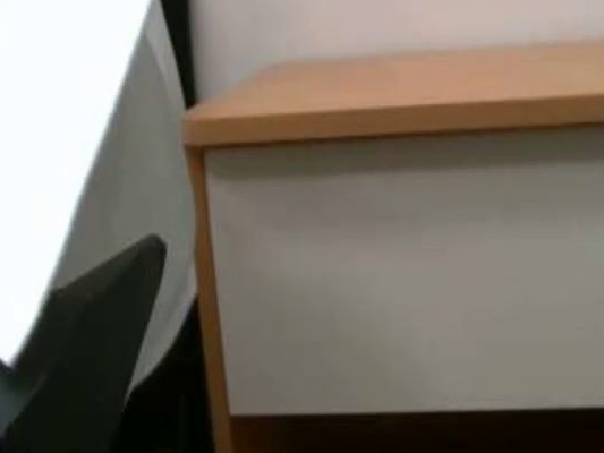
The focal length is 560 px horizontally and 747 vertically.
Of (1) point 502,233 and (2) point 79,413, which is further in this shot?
(1) point 502,233

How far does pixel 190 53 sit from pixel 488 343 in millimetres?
441

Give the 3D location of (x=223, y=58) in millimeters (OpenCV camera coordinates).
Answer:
(-89, -146, 653)

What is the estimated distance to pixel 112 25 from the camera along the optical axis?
0.09 meters

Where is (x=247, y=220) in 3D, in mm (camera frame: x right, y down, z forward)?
(-33, -3, 343)

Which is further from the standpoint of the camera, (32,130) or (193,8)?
(193,8)

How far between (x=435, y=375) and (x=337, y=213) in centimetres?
10.4

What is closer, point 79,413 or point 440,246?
point 79,413

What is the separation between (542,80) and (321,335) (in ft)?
0.62

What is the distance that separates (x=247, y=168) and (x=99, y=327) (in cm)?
24.0

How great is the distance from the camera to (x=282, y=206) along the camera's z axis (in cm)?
33.8

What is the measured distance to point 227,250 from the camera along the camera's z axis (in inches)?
13.78

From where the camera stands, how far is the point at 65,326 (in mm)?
92

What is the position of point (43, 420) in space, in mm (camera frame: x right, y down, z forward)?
(-37, 21, 81)

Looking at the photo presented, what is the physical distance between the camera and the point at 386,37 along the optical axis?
2.044ft

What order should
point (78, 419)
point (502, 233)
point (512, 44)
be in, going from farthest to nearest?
point (512, 44) > point (502, 233) > point (78, 419)

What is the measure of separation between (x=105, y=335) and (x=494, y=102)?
24.9 centimetres

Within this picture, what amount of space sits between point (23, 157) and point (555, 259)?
308mm

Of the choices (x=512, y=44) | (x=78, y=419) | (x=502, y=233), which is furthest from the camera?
(x=512, y=44)

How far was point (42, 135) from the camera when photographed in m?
0.09

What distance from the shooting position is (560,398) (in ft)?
1.13

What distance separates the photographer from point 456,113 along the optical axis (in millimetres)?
300

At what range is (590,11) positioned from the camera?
58.8 centimetres
